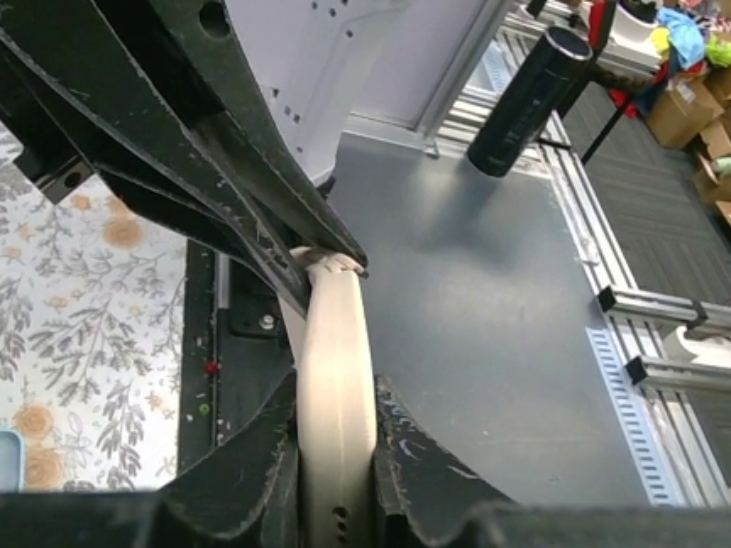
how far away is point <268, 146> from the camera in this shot around 17.9 cm
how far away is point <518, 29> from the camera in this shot around 131.7 cm
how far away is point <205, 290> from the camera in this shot around 67.4 cm
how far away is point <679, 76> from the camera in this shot around 322.0 cm
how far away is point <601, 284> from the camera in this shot around 90.8 cm
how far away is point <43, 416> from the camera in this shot around 51.8 cm
